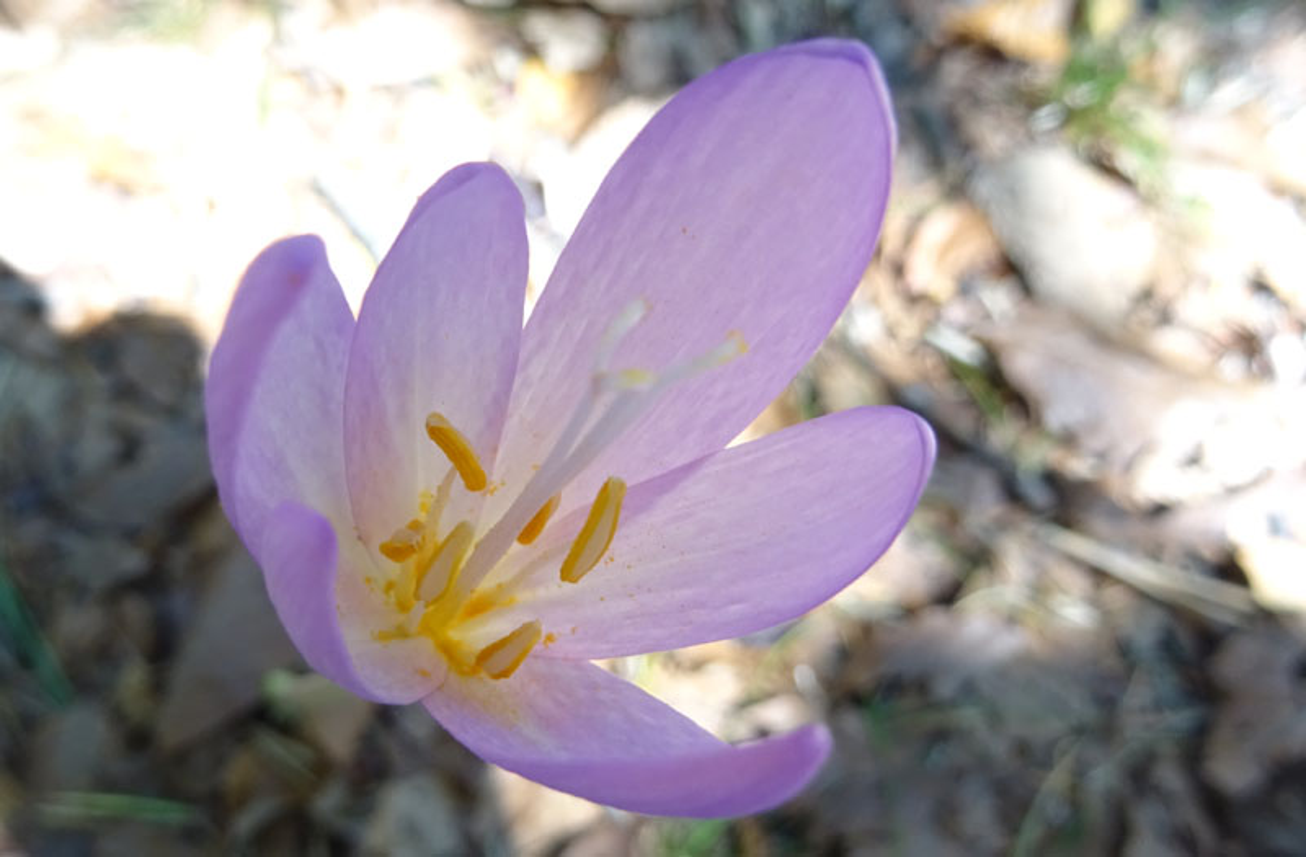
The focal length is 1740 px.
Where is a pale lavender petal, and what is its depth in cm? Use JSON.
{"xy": [714, 253], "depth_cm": 14.5}
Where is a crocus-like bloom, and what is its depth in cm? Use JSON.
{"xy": [580, 439], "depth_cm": 14.7}
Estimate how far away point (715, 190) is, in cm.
14.3
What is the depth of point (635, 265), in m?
0.14
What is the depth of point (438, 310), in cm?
14.4
